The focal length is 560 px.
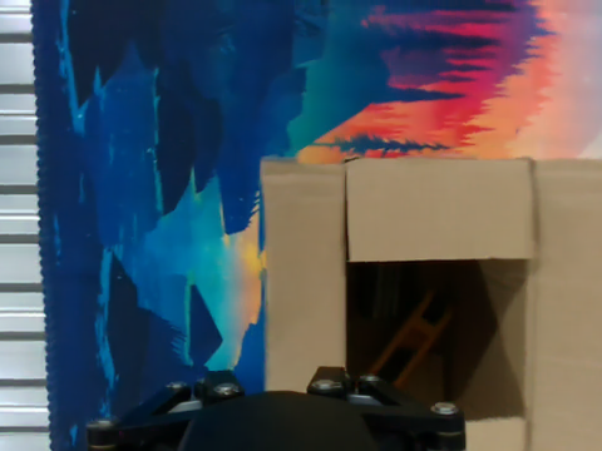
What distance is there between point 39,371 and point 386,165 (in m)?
0.34

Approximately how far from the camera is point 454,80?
0.46 m

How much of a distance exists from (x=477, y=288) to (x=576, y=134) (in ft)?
0.54

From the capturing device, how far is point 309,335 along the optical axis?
0.30 m

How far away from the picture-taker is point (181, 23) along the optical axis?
1.473 ft

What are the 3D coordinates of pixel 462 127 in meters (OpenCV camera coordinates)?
(0.129, -0.079, 0.462)

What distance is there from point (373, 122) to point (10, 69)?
29.2cm

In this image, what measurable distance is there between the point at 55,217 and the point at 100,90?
0.11 meters

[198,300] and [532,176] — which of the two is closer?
[532,176]

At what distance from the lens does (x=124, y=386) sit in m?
0.46

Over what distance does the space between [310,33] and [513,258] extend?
0.24 metres

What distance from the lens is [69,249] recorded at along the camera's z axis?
45.6 centimetres

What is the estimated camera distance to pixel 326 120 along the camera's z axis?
458 millimetres

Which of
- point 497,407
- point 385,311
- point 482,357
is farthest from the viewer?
point 385,311

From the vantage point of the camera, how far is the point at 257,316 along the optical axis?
46.4 cm

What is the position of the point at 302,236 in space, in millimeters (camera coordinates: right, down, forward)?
(1, 6, 301)

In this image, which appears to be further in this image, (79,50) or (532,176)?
(79,50)

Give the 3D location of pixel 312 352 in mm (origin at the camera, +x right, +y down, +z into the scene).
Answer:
(6, 68, 303)

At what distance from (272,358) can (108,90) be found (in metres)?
0.27

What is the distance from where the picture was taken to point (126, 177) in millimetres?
454

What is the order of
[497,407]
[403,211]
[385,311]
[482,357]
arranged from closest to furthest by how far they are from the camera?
1. [403,211]
2. [497,407]
3. [482,357]
4. [385,311]

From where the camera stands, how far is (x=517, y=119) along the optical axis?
46.4 centimetres

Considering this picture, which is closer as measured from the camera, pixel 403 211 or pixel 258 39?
pixel 403 211
